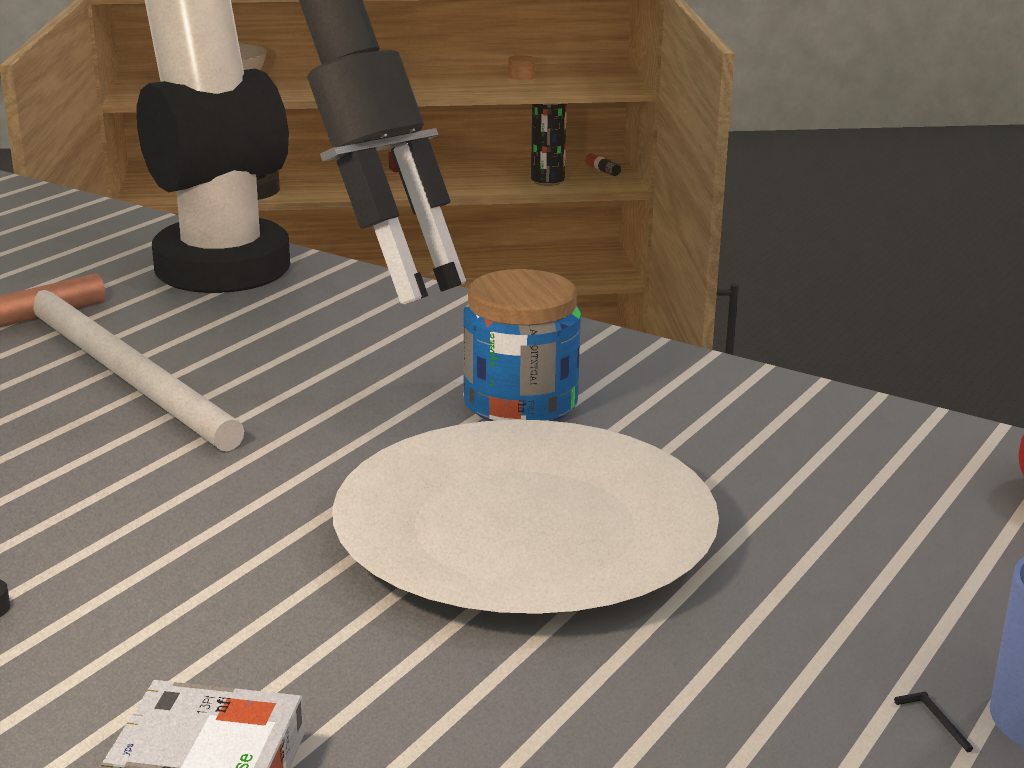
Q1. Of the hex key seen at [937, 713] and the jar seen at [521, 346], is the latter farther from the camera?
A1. Yes.

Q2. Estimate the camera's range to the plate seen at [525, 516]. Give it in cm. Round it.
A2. Depth: 100 cm.

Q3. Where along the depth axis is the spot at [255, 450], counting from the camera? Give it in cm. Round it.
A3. Depth: 109 cm.

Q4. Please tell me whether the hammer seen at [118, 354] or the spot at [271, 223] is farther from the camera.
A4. The spot at [271, 223], it's more distant.

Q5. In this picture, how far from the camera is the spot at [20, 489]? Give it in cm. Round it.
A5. About 103 cm.

